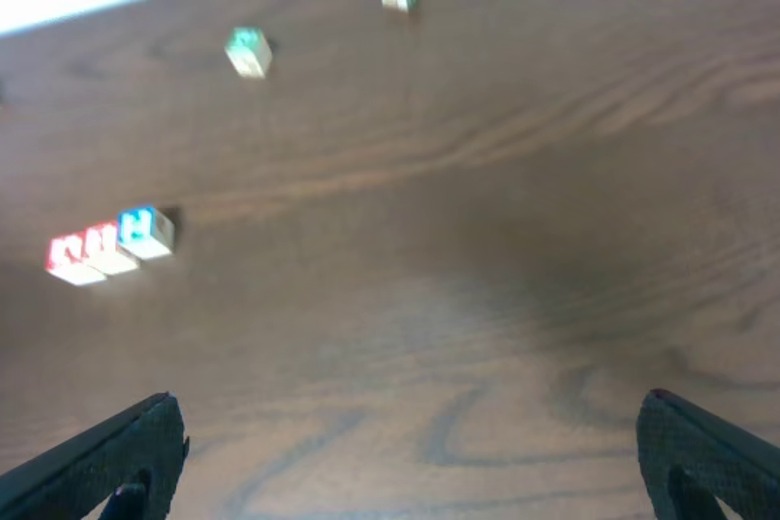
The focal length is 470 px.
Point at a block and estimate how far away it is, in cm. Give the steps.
Location: (145, 228)
Edge pixels: (146, 207), (146, 259)
Span in the image = 259 − 207 = 52 px
Real span ≈ 4.5 cm
Distance = focal length × real span / span in the image = 470 × 4.5 / 52 = 40.7 cm
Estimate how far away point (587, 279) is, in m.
0.340
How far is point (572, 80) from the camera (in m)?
0.416
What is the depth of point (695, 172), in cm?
36.3
